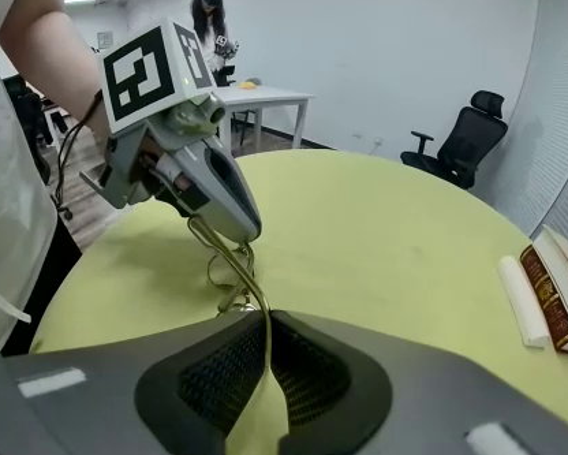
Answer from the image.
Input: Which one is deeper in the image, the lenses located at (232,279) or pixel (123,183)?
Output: The lenses located at (232,279), it's more distant.
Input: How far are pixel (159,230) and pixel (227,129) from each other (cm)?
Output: The distance is about 98.9 cm.
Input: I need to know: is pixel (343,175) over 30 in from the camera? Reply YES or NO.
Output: NO
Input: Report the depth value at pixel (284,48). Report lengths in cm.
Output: Around 209.3 cm.
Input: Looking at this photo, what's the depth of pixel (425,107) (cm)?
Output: Estimated at 165.7 cm.
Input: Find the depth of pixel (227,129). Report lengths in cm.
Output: Pixel (227,129) sits about 106.4 cm away.
